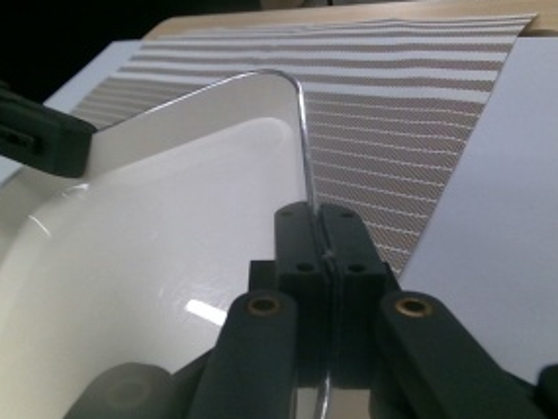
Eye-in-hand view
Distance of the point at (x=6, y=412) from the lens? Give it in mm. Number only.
187
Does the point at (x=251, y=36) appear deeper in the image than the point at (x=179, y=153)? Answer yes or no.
Yes
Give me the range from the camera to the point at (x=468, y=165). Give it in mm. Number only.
249
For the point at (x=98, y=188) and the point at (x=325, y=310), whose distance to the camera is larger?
point at (x=98, y=188)
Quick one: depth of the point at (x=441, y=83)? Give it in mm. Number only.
306
